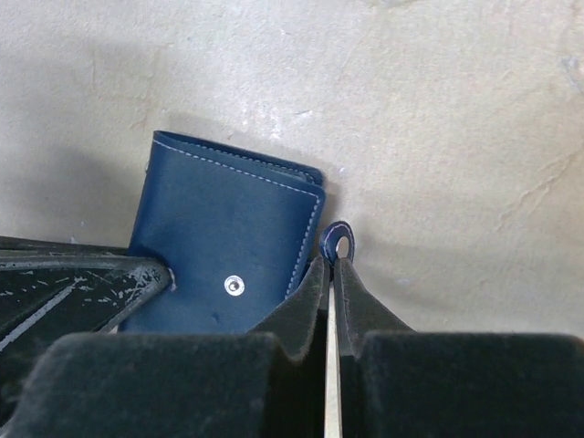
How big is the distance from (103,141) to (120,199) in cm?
2.7

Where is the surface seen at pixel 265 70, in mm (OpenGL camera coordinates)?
(-10, 62, -167)

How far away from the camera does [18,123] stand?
202 millimetres

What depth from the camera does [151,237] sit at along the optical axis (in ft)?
0.59

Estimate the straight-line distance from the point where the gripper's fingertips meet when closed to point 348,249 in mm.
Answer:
27

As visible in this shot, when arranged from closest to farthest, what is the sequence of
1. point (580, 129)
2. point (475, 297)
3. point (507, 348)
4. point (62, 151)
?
point (507, 348), point (580, 129), point (475, 297), point (62, 151)

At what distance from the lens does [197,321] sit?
182 millimetres

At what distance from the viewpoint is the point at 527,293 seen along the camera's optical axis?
159 mm

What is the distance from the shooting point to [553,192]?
14.8cm

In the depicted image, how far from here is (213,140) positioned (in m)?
0.18

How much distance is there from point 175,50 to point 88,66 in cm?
4.2

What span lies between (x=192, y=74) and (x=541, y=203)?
0.511 ft

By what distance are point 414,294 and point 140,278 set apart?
0.386ft

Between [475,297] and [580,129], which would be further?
[475,297]

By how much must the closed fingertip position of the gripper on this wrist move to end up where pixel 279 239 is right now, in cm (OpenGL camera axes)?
(-2.0, 0.9, -1.6)

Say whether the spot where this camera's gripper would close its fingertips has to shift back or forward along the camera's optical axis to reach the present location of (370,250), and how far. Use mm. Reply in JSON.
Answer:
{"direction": "forward", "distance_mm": 23}

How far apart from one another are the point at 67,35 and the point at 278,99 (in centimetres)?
10.0

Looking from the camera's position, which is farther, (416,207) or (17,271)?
(416,207)

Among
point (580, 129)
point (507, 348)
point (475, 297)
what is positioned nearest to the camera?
point (507, 348)

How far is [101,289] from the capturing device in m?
0.16

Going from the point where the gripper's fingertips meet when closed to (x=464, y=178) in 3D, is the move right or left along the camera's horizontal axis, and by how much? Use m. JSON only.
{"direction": "right", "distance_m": 0.055}

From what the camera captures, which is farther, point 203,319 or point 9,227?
point 9,227

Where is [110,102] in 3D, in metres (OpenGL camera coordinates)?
(-0.081, 0.052, -0.188)

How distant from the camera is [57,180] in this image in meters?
0.20

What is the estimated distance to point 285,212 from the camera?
162mm

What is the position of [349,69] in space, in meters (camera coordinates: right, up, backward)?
(0.024, 0.060, -0.159)

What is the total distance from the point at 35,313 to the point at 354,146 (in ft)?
0.43
